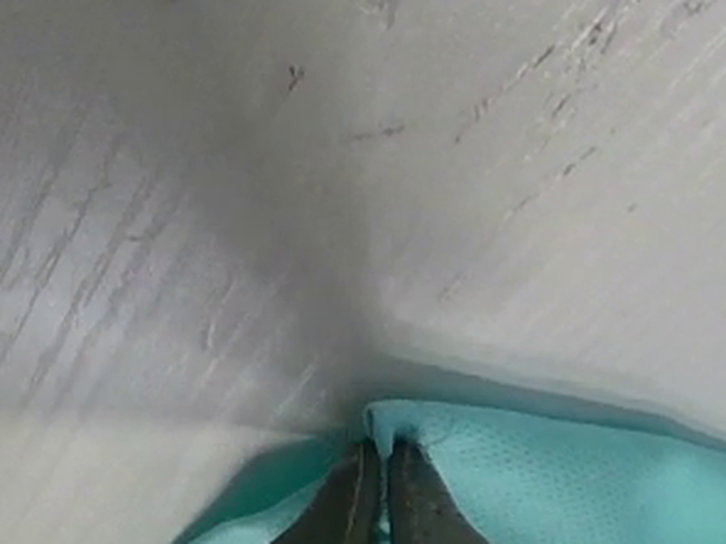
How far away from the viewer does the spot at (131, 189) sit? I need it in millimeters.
115 mm.
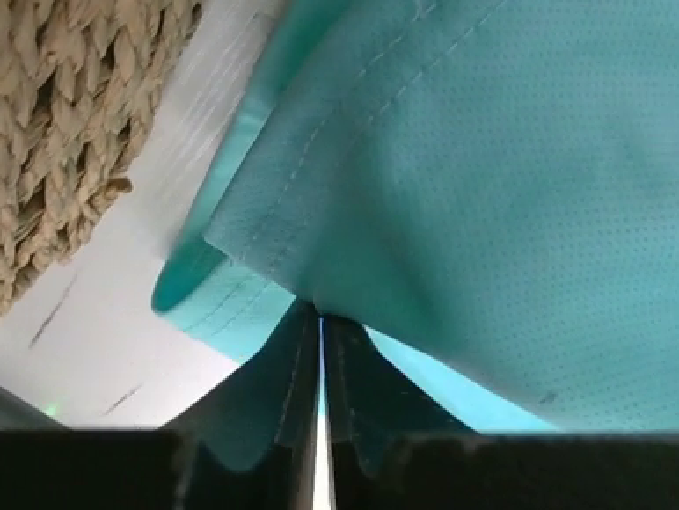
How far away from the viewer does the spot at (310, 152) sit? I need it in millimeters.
140 mm.
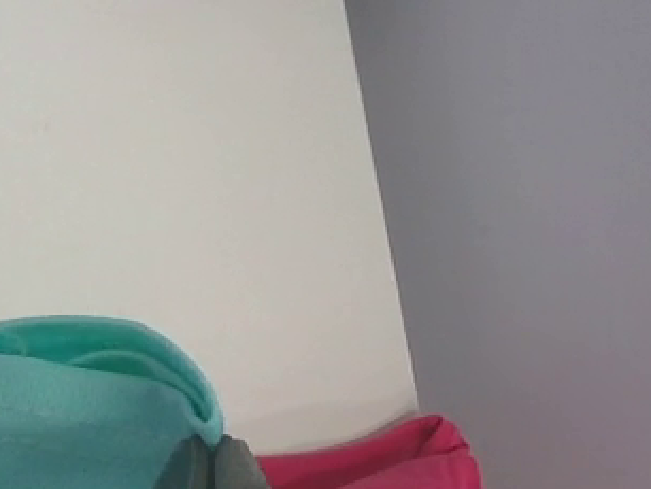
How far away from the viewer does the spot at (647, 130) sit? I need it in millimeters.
460 mm.
